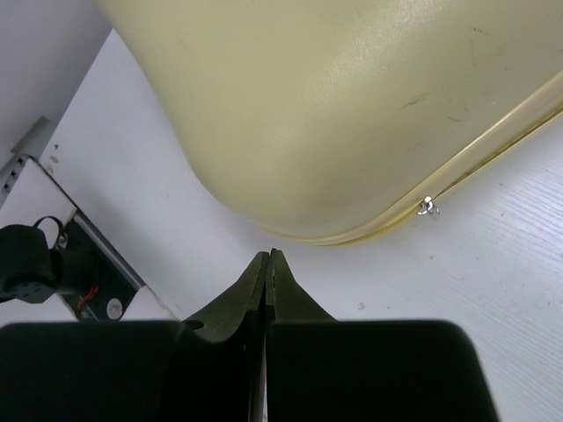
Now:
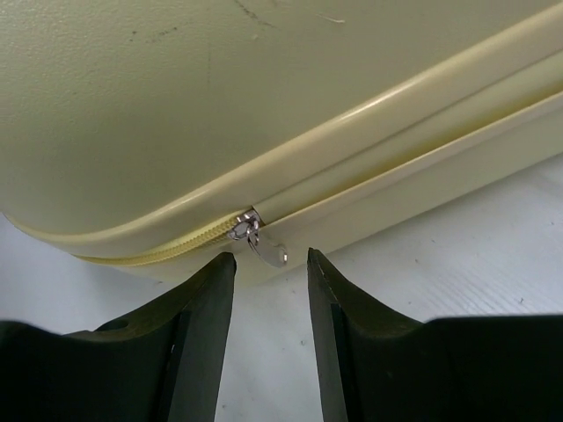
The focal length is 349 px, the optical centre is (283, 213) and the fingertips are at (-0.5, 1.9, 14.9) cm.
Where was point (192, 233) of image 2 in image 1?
[398, 216]
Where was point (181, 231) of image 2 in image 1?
[392, 216]
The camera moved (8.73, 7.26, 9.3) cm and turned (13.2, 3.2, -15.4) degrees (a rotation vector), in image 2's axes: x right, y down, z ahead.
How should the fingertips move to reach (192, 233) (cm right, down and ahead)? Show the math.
Same point in image 1: (398, 216)
Lens distortion: small
Without the rotation = (398, 216) rotated by (-13.2, -3.2, 15.4) degrees = (365, 325)
Disparity in x = 365 - 192 = 173 px
Pixels from centre = 365 - 283 = 82 px
Depth = (focal length · move right - pixels from centre · move ahead) / disparity = (349 · 8.73 - 82 · 9.3) / 173 = (3046.77 - 762.6) / 173 = 2284.17 / 173 = 13.2 cm
Right of the camera = (x - centre x) · depth / focal length = (192 - 283) · 13.2 / 349 = -3.4 cm
Down from the camera = (y - centre y) · depth / focal length = (233 - 213) · 13.2 / 349 = 0.8 cm
Offset = (right, down, depth) - fingertips = (-3.4, 0.8, 13.2) - (-0.5, 1.9, 14.9) = (-2.9, -1.1, -1.7) cm
Is that point where the fingertips would close? no
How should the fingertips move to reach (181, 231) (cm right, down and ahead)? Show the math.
Same point in image 1: (392, 216)
Lens distortion: small
Without the rotation = (392, 216) rotated by (-13.2, -3.2, 15.4) degrees = (359, 324)
Disparity in x = 359 - 181 = 178 px
Pixels from centre = 359 - 283 = 76 px
Depth = (focal length · move right - pixels from centre · move ahead) / disparity = (349 · 8.73 - 76 · 9.3) / 178 = (3046.77 - 706.8) / 178 = 2339.97 / 178 = 13.1 cm
Right of the camera = (x - centre x) · depth / focal length = (181 - 283) · 13.1 / 349 = -3.8 cm
Down from the camera = (y - centre y) · depth / focal length = (231 - 213) · 13.1 / 349 = 0.7 cm
Offset = (right, down, depth) - fingertips = (-3.8, 0.7, 13.1) - (-0.5, 1.9, 14.9) = (-3.3, -1.2, -1.8) cm
Is that point where the fingertips would close? no
